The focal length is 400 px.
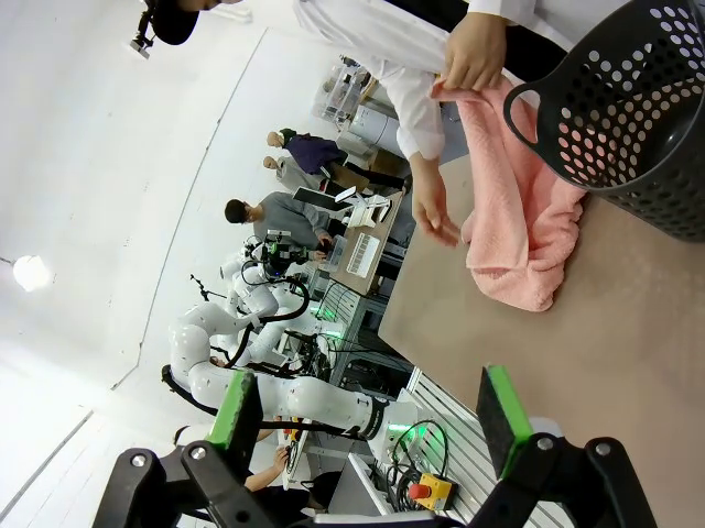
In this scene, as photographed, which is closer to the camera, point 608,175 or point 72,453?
point 608,175

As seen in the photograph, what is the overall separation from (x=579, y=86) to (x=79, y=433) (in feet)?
13.050

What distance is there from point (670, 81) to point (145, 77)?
14.679ft

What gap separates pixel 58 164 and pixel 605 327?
4689mm

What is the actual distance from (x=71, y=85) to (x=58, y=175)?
101.7cm

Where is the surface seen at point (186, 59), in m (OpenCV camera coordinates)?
(-1.795, -2.256, 3.590)

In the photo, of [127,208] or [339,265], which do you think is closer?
[339,265]

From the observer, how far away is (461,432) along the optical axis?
898mm

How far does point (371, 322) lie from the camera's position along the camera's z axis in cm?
240.5

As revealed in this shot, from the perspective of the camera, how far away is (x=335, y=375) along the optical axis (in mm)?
2218

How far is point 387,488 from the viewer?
106.9cm

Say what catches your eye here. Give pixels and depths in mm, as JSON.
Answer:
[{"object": "towel", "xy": [511, 237], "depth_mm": 615}, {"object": "basket", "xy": [628, 122], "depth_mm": 406}]

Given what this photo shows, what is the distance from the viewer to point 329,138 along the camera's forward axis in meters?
4.131

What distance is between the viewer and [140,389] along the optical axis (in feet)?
12.570

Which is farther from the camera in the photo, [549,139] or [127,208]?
[127,208]

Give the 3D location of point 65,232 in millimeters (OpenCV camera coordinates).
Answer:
(-3083, -405, 3458)

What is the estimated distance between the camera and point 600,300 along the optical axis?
48.4 centimetres

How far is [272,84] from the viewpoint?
12.772ft
